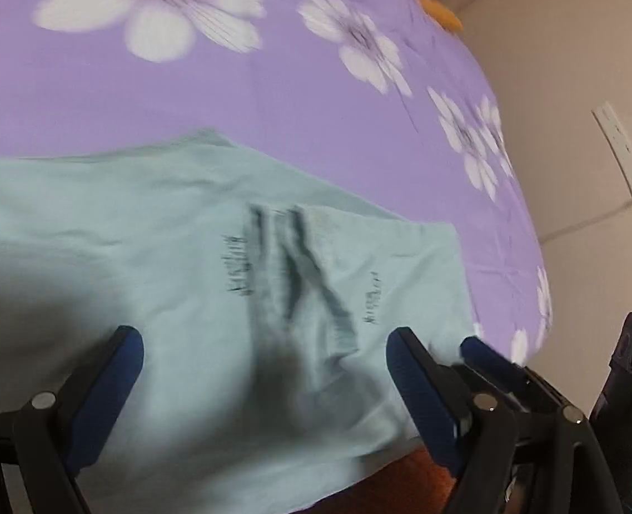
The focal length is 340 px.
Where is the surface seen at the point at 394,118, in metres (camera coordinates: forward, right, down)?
(0.401, 0.103, -0.172)

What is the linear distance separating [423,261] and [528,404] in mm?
148

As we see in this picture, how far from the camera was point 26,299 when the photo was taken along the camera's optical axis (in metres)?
0.09

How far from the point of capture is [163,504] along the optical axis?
10.6cm

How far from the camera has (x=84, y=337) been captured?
101mm

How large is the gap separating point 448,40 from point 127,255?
915 mm

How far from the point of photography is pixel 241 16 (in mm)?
272

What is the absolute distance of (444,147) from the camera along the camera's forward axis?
48.7cm

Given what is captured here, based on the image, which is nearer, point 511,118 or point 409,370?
point 409,370

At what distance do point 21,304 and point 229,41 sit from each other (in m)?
0.26

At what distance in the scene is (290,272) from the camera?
0.20 m

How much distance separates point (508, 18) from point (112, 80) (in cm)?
176.8

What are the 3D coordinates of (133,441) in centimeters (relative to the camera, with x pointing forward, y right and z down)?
(10.9, -7.1, 7.7)

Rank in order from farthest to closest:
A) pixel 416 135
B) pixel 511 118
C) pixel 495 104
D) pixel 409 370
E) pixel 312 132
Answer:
pixel 511 118 > pixel 495 104 > pixel 416 135 > pixel 312 132 > pixel 409 370

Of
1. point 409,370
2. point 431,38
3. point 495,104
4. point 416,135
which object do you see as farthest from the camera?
point 495,104

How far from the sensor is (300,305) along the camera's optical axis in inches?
7.68

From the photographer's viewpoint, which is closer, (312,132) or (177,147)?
(177,147)

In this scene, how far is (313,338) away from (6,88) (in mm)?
230

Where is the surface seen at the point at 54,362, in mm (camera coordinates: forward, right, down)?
(91, -91, 40)

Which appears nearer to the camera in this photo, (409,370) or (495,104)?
(409,370)

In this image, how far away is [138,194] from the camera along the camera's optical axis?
144 millimetres

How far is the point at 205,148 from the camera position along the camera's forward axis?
6.85 inches

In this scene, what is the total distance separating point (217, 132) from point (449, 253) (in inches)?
9.26
